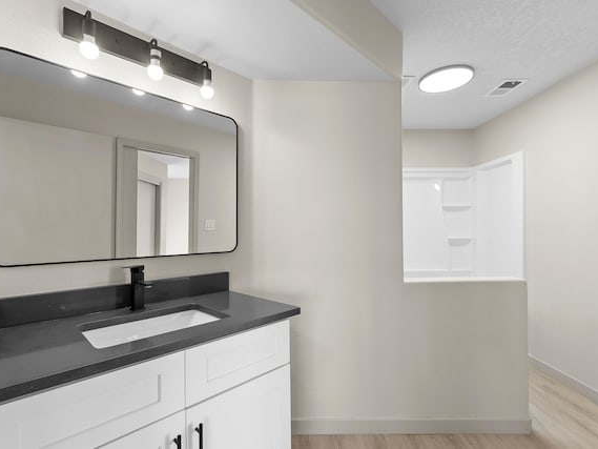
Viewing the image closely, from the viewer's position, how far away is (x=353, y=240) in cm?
212

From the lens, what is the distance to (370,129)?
2.13 m

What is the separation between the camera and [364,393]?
211 cm

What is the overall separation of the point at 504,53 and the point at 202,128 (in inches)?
78.6

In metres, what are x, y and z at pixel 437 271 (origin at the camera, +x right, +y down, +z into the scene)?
(1.70, 0.58, 4.27)

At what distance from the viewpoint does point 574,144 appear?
8.68 ft

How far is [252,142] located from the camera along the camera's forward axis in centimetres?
201

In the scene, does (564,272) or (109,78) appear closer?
(109,78)

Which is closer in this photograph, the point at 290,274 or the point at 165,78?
the point at 165,78

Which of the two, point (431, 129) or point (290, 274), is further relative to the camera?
point (431, 129)

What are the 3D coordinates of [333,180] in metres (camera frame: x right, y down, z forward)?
(0.21, -0.27, 2.11)

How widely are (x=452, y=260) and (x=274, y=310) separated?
340 centimetres

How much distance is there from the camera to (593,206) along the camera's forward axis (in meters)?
2.48

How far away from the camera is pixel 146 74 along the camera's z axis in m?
1.57

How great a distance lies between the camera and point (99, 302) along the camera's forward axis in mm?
1402

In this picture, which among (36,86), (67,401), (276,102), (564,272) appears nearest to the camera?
(67,401)

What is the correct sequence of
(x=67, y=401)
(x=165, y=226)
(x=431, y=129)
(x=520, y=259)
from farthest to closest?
(x=431, y=129) > (x=520, y=259) > (x=165, y=226) > (x=67, y=401)

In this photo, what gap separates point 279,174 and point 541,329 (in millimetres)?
2719

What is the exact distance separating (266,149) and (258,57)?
496 millimetres

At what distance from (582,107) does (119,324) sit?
3283mm

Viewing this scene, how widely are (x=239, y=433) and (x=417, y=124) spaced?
3659mm

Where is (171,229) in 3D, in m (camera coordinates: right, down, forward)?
(-0.62, 0.03, 1.66)

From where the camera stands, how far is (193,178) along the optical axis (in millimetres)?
1753
